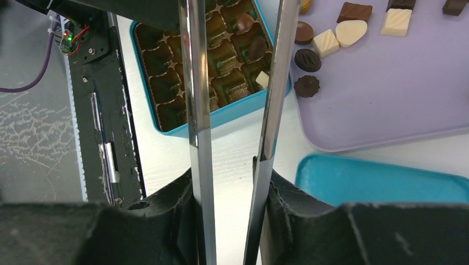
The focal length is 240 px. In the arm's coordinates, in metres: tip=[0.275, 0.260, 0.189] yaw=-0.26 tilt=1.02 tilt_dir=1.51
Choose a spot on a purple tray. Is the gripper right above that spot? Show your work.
Purple tray: pixel (391, 97)
Where the gripper would land: (272, 159)
Offset right in the picture ≈ 0.140 m
Offset up in the picture ≈ 0.071 m
Picture right, in the arm's axes = (cos(yaw), sin(yaw)) = (cos(-0.26), sin(-0.26)) = (0.966, -0.257)
Picture up, in the arm's axes = (-sin(yaw), cos(yaw)) = (0.257, 0.966)
Move = offset right * picture right + offset up * picture up = 0.140 * (0.966, -0.257) + 0.071 * (0.257, 0.966) = (0.153, 0.033) m
Goal = tip + move = (0.275, 0.260) + (0.153, 0.033) = (0.428, 0.293) m
Length of the move = sqrt(0.153^2 + 0.033^2) = 0.157 m
Lined up (within 0.02 m)? 0.157 >= 0.02, so no
